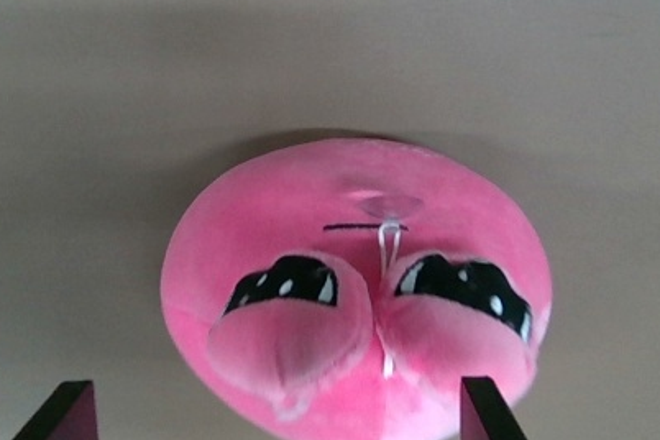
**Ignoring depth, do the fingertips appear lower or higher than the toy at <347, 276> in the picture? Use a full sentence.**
In the picture, the fingertips appear lower than the toy at <347, 276>.

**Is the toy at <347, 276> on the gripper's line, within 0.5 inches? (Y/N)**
N

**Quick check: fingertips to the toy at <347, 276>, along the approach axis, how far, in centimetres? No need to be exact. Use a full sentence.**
The forward distance from the fingertips along the gripper's axis to the toy at <347, 276> is 6 centimetres.

